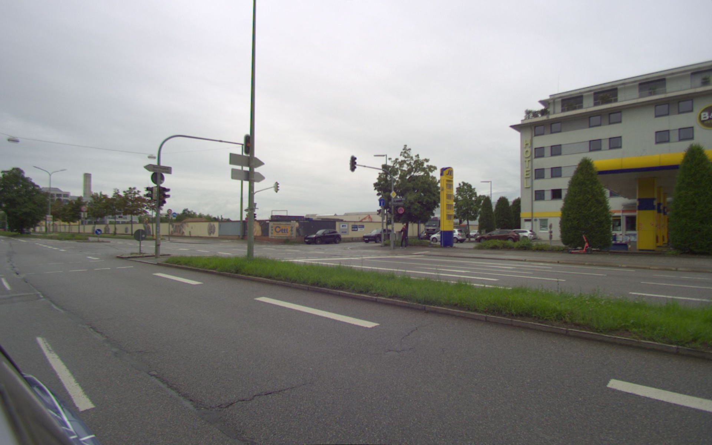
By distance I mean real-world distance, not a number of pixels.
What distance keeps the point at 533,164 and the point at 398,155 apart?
25.0 meters

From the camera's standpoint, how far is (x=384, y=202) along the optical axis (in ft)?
98.8

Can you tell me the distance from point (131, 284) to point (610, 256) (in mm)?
21057

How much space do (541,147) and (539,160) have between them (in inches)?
66.0

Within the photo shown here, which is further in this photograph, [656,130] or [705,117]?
[656,130]

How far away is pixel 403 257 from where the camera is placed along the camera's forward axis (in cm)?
2021

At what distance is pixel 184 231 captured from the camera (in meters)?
56.8

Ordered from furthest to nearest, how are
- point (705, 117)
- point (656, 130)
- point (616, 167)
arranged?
point (656, 130)
point (705, 117)
point (616, 167)

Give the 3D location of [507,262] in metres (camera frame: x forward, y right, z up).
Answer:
(17.12, 7.26, -1.84)

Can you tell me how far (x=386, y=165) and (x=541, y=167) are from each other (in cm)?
2742

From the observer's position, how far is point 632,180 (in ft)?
85.5

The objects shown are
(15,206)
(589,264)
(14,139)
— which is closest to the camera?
(589,264)

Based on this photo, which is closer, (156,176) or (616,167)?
(156,176)

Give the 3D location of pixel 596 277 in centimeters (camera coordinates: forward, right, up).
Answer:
(1110, 738, -163)

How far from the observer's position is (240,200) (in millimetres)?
45246

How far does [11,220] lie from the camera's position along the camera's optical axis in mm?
60373

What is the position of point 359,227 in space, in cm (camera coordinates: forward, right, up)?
(4991, 125, -85)

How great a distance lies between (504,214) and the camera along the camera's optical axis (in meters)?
50.9

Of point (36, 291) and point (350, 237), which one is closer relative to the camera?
point (36, 291)

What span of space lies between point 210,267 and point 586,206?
20380 mm

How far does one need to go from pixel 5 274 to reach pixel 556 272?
18.1 metres

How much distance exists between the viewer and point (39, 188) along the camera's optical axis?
6378 centimetres

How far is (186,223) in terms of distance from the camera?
56.1 metres
